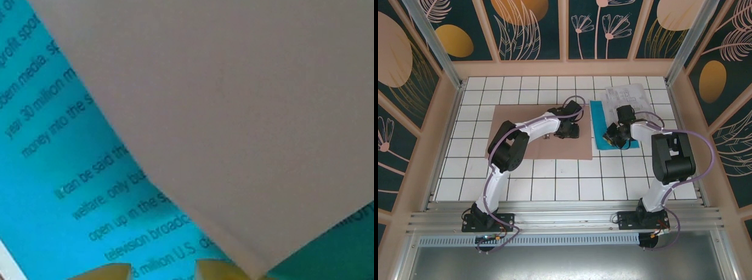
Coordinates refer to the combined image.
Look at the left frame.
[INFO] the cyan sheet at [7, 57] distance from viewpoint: 9.9 cm
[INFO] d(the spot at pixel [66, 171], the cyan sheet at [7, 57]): 2.8 cm
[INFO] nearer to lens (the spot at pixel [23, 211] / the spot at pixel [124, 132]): The spot at pixel [124, 132]
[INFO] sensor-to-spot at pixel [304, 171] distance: 8.2 cm
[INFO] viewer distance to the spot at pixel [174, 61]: 8.3 cm
